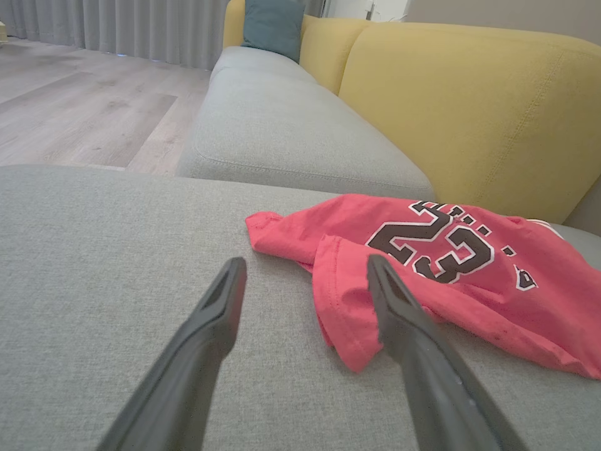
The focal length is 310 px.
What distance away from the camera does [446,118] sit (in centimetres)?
74.7

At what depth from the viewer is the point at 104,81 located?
2111 mm

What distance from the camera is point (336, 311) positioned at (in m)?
0.193

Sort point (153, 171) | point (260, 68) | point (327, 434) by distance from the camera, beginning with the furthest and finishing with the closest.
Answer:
1. point (260, 68)
2. point (153, 171)
3. point (327, 434)

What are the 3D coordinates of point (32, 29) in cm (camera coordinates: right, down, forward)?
(-254.2, -186.5, 285.2)

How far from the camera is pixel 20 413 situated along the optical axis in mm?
144

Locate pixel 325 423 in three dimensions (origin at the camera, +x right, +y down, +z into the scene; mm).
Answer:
(15, 114, 169)

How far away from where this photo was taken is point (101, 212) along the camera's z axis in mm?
294

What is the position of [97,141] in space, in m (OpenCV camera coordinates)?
(-0.851, -0.352, 1.290)

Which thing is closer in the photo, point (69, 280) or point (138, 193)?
point (69, 280)

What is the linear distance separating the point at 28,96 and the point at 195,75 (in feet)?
5.185

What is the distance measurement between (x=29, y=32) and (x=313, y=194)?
3986mm

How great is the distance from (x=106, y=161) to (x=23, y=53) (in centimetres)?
219.0

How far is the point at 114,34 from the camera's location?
2999 mm

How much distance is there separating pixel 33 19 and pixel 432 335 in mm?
4216

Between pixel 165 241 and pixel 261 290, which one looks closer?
pixel 261 290

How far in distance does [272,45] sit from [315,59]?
596 mm

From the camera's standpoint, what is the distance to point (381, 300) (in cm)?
8.8

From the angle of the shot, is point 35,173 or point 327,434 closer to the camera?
point 327,434

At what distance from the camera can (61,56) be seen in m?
2.537

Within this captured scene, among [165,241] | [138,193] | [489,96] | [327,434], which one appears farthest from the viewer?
[489,96]

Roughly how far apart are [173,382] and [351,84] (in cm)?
148.7

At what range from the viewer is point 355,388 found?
18.8 cm
